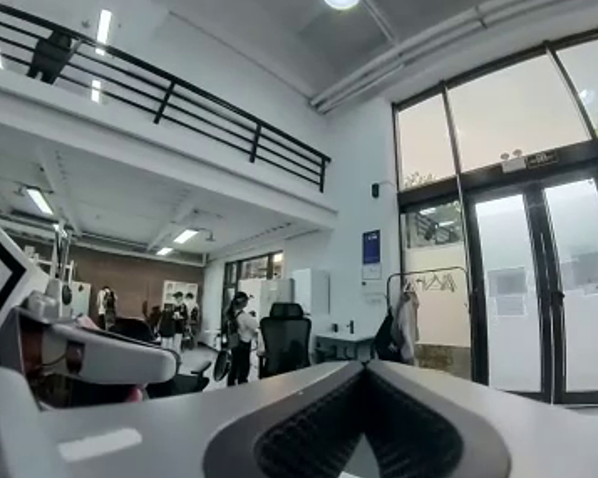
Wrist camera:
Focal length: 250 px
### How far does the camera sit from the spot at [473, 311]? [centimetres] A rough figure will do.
Around 220 centimetres.

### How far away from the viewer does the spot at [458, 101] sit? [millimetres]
It's about 2776 millimetres away.

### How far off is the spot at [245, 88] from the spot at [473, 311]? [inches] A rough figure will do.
~167 inches

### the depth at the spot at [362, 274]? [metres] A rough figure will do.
The camera is 3.28 metres from the spot at [362, 274].

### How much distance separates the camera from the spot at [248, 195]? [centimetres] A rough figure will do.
Looks like 311 centimetres.

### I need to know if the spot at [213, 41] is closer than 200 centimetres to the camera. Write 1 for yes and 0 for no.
0

